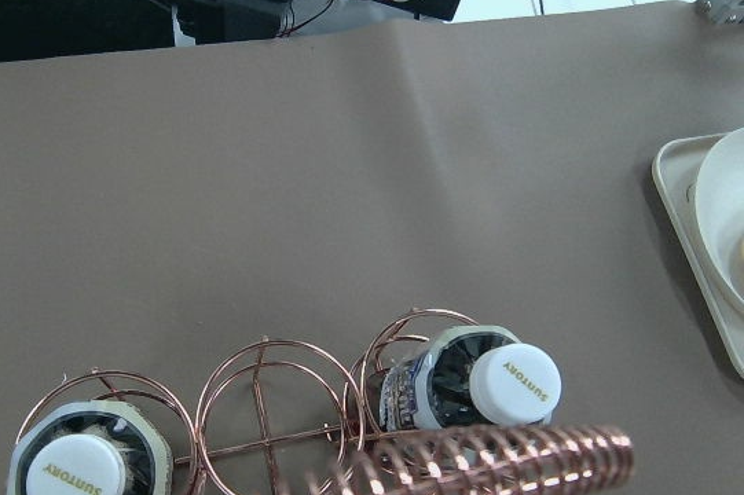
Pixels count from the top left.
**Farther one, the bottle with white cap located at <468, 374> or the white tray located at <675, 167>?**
the white tray

